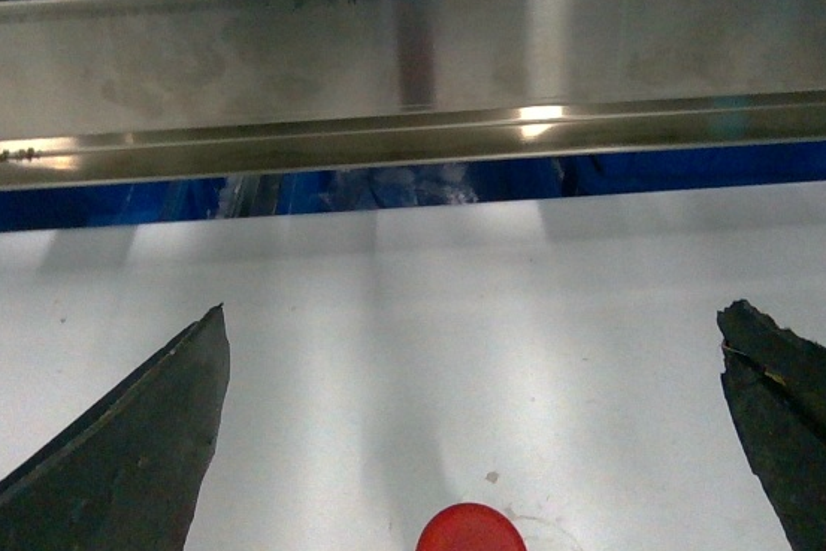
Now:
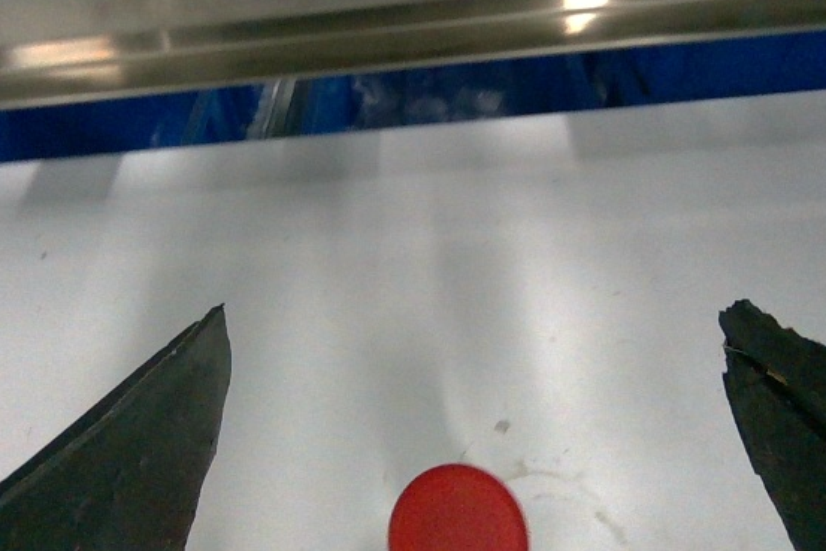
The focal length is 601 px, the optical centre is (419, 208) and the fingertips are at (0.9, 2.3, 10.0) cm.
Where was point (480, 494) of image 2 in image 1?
[490, 528]
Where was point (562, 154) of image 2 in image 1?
[535, 236]
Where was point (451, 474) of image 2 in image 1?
[464, 511]
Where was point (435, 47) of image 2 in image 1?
[418, 149]
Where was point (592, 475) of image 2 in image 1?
[569, 518]
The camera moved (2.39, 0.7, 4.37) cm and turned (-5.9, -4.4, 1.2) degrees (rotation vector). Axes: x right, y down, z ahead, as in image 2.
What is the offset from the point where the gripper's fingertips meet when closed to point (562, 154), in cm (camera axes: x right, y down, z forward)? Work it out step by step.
Same point in image 1: (535, 236)
Lens distortion: small
Corrected for the turn = (535, 236) rotated by (5.9, 4.4, -1.2) degrees = (584, 171)
Shift in x = 584 - 562 = 22 px
Pixels from centre = 584 - 419 = 165 px
Depth = (focal length × move right - pixels from centre × move ahead) / shift = (601 × 2.39 - 165 × 4.37) / 22 = (1436.39 - 721.05) / 22 = 715.34 / 22 = 32.5 cm
Right of the camera = (x - centre x) × depth / focal length = (562 - 419) × 32.5 / 601 = 7.7 cm
Down from the camera = (y - centre y) × depth / focal length = (154 - 208) × 32.5 / 601 = -2.9 cm
From the fingertips = (right, down, depth) - fingertips = (7.7, -2.9, 32.5) - (0.9, 2.3, 10.0) = (6.8, -5.2, 22.5) cm
Between the fingers? no
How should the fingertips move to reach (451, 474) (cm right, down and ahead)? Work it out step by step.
Same point in image 1: (464, 511)
Lens distortion: small
Corrected for the turn = (464, 511) rotated by (5.9, 4.4, -1.2) degrees = (513, 438)
Shift in x = 513 - 451 = 62 px
Pixels from centre = 513 - 419 = 94 px
Depth = (focal length × move right - pixels from centre × move ahead) / shift = (601 × 2.39 - 94 × 4.37) / 62 = (1436.39 - 410.78) / 62 = 1025.61 / 62 = 16.5 cm
Right of the camera = (x - centre x) × depth / focal length = (451 - 419) × 16.5 / 601 = 0.9 cm
Down from the camera = (y - centre y) × depth / focal length = (474 - 208) × 16.5 / 601 = 7.3 cm
From the fingertips = (right, down, depth) - fingertips = (0.9, 7.3, 16.5) - (0.9, 2.3, 10.0) = (0.0, 5.0, 6.5) cm
Between the fingers? no
